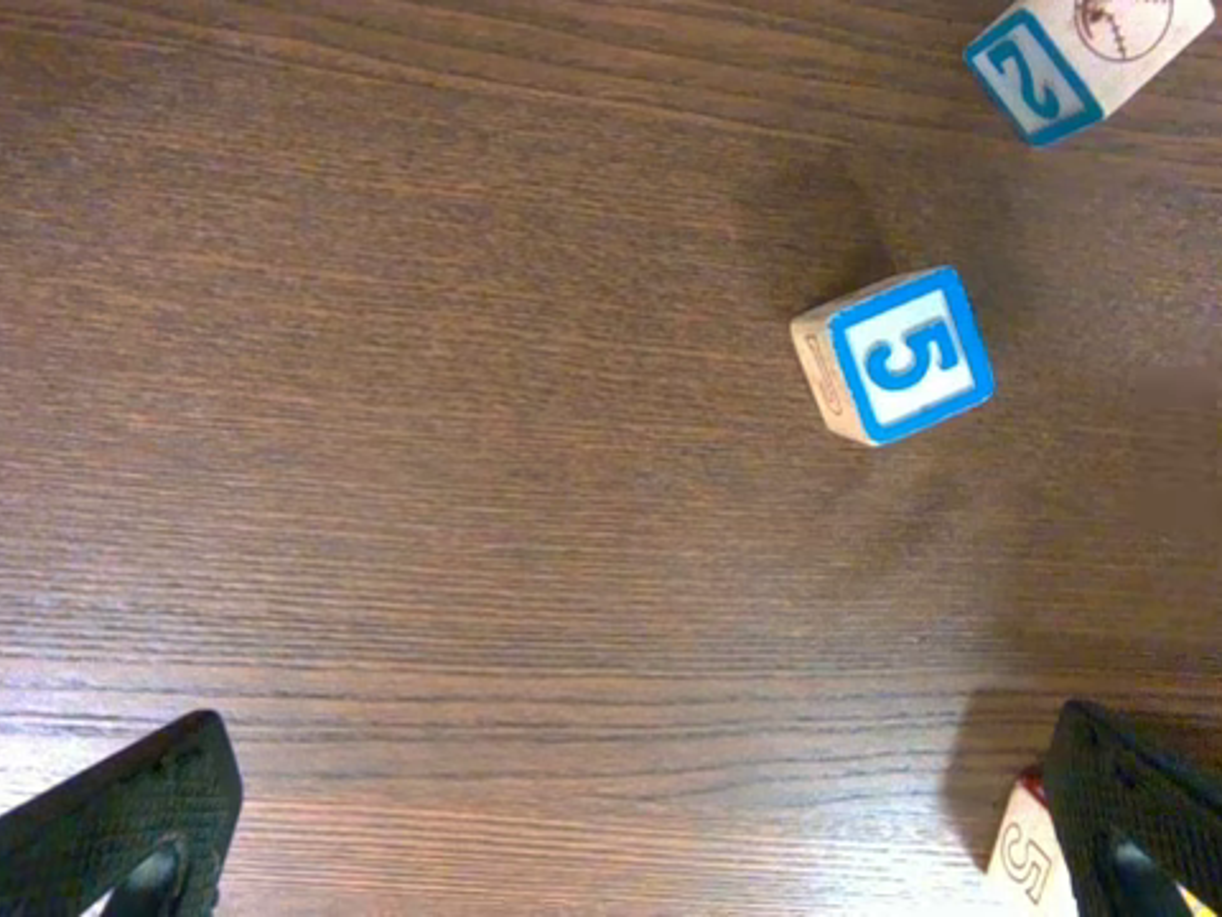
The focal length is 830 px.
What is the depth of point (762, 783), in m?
0.218
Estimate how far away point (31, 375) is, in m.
0.190
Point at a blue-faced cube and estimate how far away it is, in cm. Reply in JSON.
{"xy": [892, 347], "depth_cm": 17.4}
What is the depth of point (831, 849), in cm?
22.3
